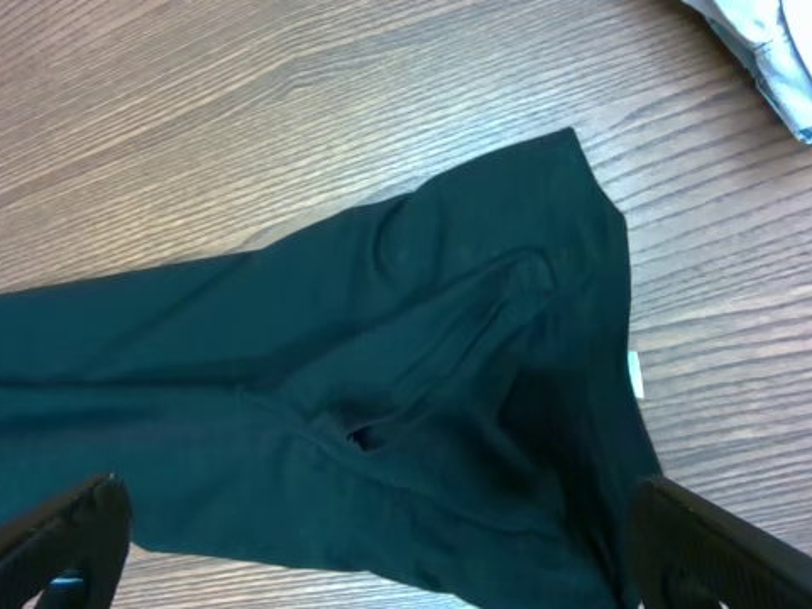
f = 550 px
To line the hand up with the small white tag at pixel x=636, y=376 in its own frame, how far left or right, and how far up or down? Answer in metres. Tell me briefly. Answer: Go 0.142 m to the right and 0.090 m down.
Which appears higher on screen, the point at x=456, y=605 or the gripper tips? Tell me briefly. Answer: In the photo, the gripper tips appear higher than the point at x=456, y=605.
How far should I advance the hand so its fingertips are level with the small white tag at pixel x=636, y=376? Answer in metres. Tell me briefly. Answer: The small white tag at pixel x=636, y=376: 0.185 m.
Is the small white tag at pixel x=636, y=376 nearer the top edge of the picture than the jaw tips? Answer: Yes.
